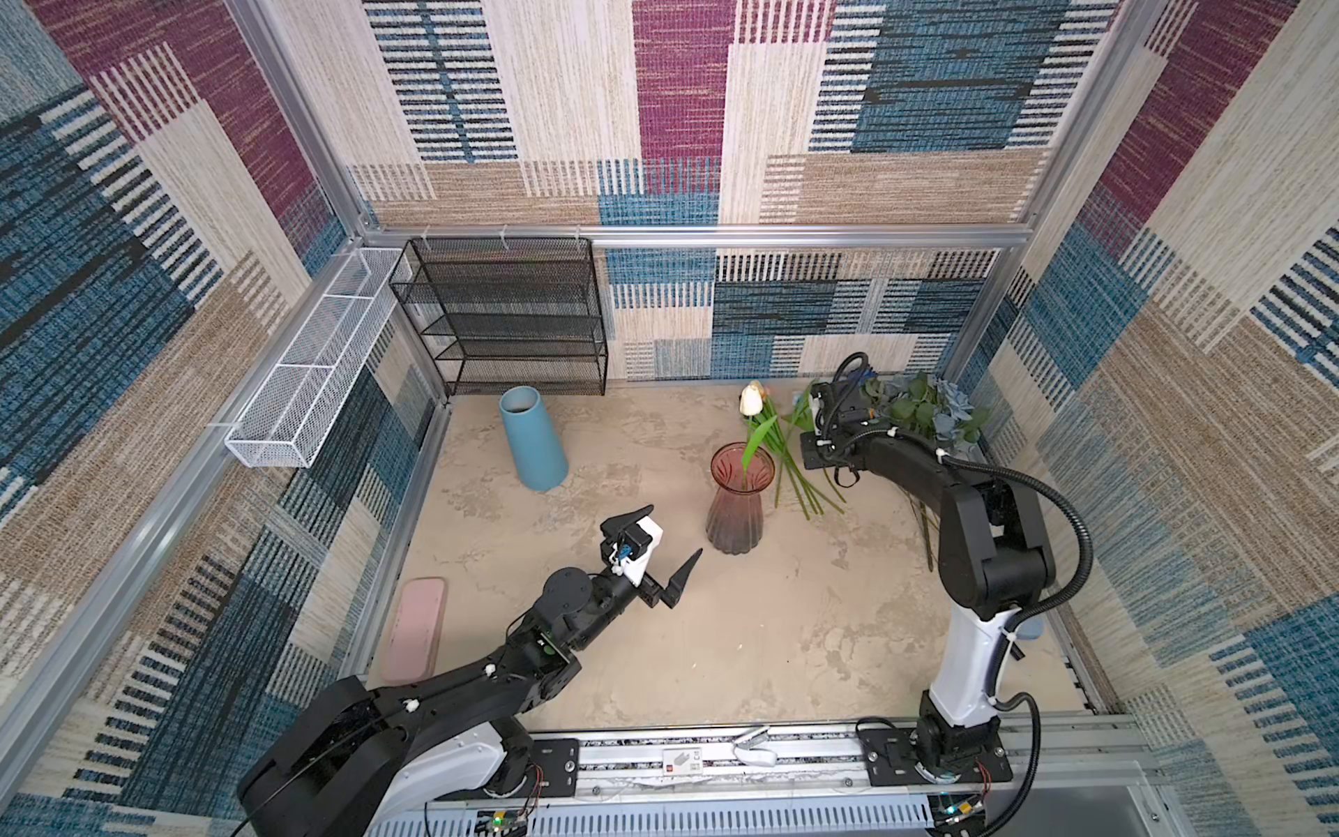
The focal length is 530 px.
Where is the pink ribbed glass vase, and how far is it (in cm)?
(736, 527), 102.2 cm
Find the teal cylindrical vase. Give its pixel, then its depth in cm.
(538, 455), 97.4 cm
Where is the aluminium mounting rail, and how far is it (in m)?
(1091, 762), 0.758 m
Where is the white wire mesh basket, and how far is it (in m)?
(277, 426), 0.707 m
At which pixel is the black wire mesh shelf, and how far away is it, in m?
(496, 314), 1.124 m
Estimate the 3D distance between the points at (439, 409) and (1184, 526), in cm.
136.6
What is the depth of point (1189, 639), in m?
0.697
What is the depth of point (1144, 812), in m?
0.718
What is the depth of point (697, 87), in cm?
79.6
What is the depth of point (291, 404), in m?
0.732
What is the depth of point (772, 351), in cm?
123.2
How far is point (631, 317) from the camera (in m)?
1.146
